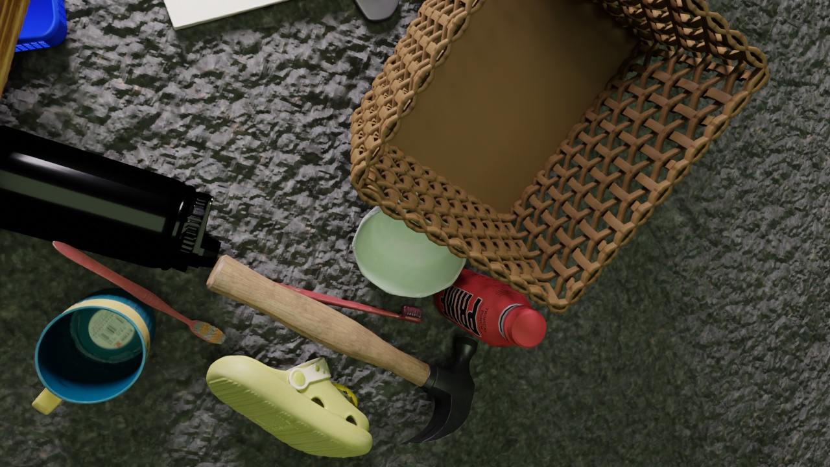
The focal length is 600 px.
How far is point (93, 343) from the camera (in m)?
0.494
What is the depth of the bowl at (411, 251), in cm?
62.9
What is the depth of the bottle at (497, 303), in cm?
60.9
